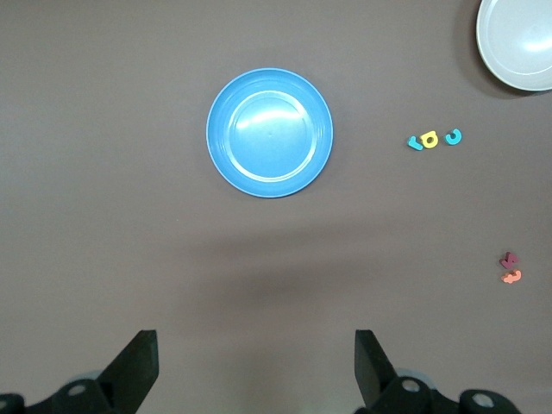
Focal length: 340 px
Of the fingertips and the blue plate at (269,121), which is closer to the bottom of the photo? the fingertips
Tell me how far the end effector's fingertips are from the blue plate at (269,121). about 425 millimetres
